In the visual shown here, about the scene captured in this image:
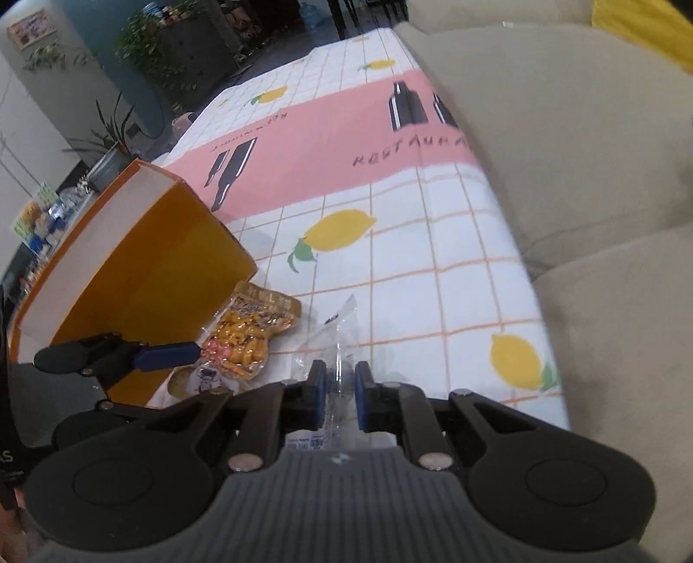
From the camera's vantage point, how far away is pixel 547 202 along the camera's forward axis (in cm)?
23.4

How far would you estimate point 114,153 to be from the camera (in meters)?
1.338

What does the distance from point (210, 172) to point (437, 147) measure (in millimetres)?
361

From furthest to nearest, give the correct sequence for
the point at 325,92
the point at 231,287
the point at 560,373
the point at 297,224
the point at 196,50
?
the point at 196,50
the point at 325,92
the point at 297,224
the point at 231,287
the point at 560,373

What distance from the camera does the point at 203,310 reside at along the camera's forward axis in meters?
0.266

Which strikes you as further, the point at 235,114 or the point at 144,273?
the point at 235,114

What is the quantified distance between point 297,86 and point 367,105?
25.8 cm

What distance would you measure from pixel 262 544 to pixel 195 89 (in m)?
3.260

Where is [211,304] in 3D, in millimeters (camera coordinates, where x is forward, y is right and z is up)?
(269, -114, -10)

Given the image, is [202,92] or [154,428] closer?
[154,428]

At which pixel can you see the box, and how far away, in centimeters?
(143, 263), 20.9 centimeters

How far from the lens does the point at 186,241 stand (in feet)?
0.751

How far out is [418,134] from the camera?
1.032 ft

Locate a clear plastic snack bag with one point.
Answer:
(338, 342)

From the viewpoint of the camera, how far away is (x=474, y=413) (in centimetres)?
7.6

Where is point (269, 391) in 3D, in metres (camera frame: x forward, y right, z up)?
(0.091, -0.021, -0.029)

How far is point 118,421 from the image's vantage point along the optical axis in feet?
0.395

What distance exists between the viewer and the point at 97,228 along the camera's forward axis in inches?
12.84

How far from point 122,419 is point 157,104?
124.48 inches
